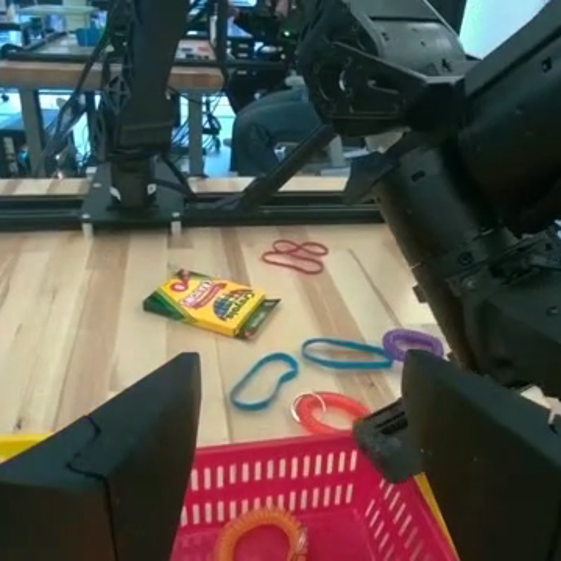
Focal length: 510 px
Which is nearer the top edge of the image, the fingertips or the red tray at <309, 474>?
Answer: the fingertips
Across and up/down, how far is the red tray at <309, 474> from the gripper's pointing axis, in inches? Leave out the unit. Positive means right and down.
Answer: [0.6, 5.7]
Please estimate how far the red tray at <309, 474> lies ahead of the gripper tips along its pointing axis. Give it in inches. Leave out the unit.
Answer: 5.4
